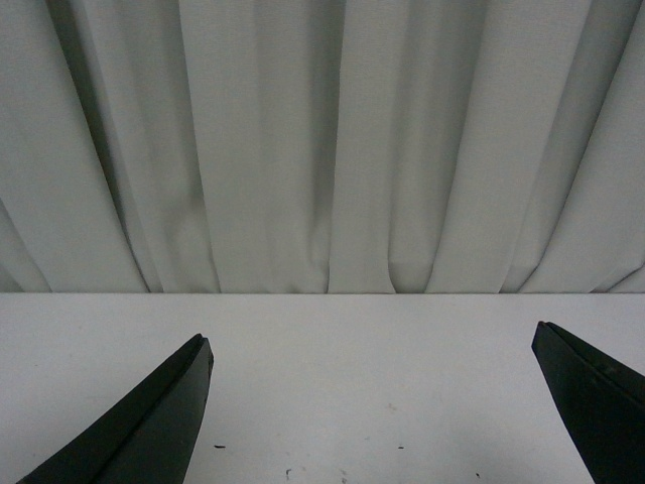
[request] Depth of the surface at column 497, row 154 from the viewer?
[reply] 0.393 meters.
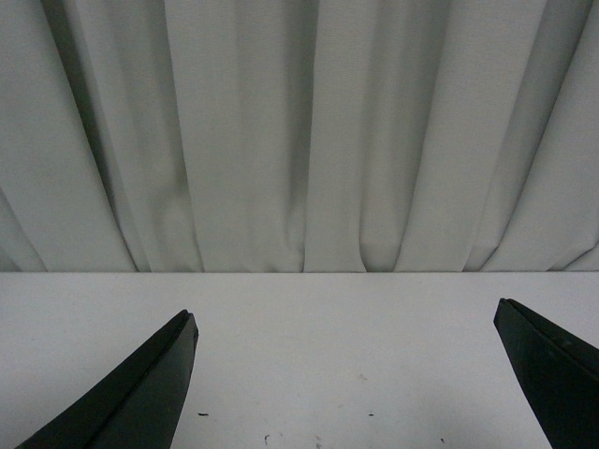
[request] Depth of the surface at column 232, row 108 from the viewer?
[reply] 0.380 meters.
